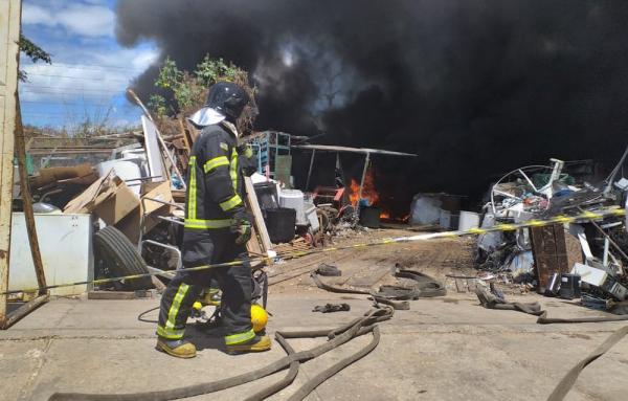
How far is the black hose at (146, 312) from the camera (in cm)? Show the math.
Endpoints: (137, 319), (157, 319)
Real size ≈ 16.6 cm
Size in pixels = 157 − 137 = 20 px
Focal length ≈ 490 px
Distance = focal length × real size ÷ size in pixels = 490 × 16.6 ÷ 20 = 406.7 cm
